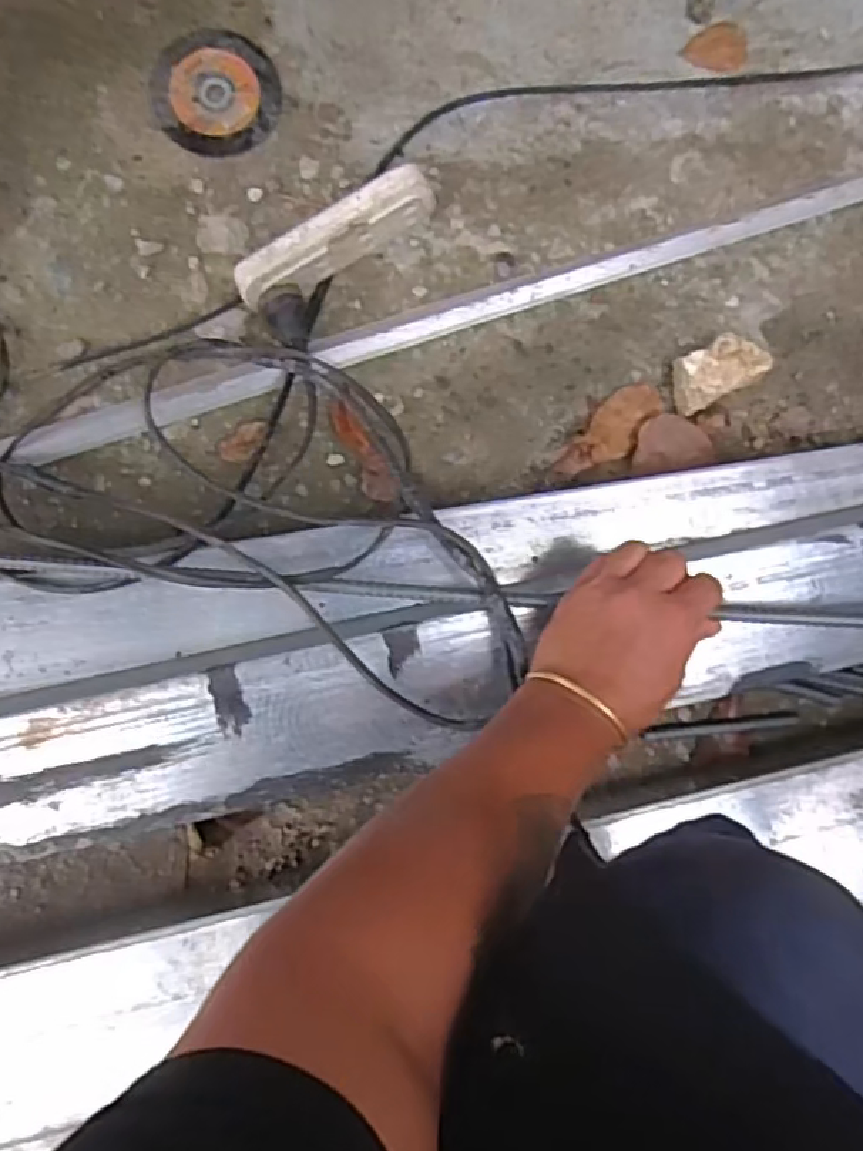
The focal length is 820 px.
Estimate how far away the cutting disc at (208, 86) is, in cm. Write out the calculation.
Endpoints: (150, 93), (282, 93)
Physical span: about 10.7 cm
Span in pixels = 282 - 150 = 132 px
Distance = focal length * physical span / span in pixels = 820 * 10.7 / 132 = 66.5 cm
